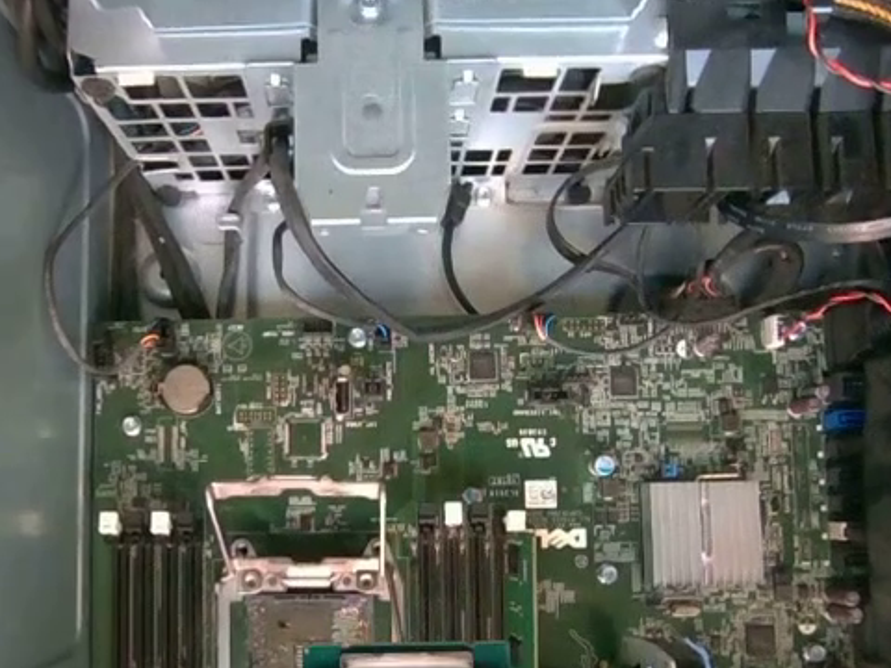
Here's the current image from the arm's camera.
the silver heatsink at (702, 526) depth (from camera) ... 11.4 in
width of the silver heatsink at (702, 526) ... 1.8 in
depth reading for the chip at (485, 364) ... 12.0 in
